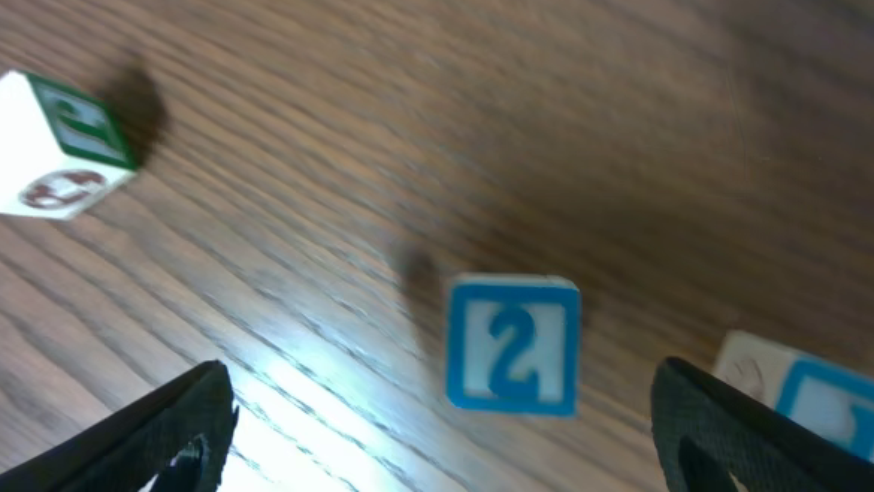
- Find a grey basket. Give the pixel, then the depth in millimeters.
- Not in view.
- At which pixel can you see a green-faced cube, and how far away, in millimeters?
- (51, 145), 134 millimetres
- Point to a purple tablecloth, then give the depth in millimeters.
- Purple tablecloth not visible.
